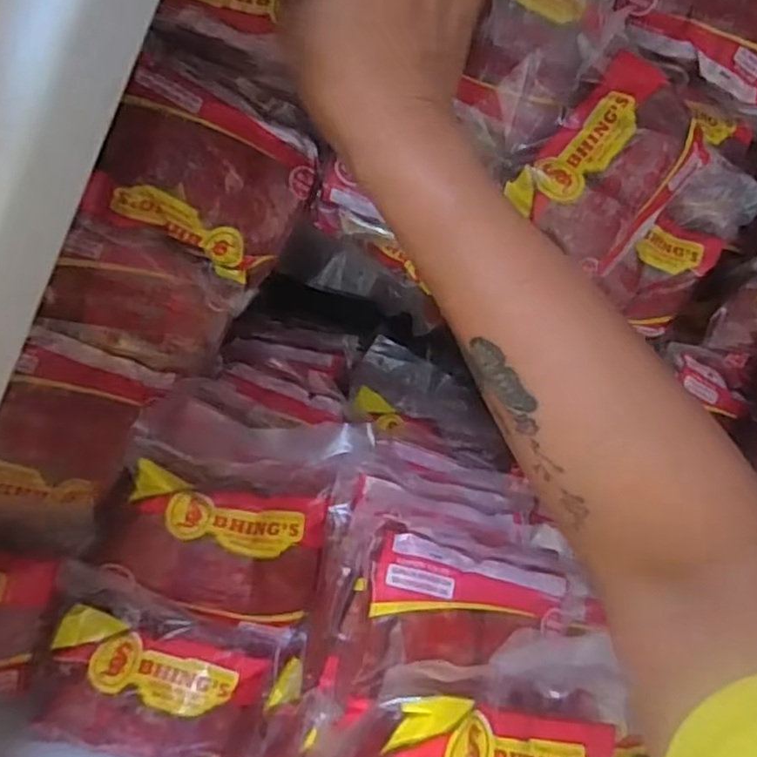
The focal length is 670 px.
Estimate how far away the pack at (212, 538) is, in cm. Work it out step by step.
Edge pixels: (104, 515), (321, 562)
True span ≈ 12.7 cm
Apparent span = sqrt((321 - 104)^2 + (562 - 515)^2) = 222 px
Depth = focal length * true span / apparent span = 670 * 12.7 / 222 = 38.3 cm
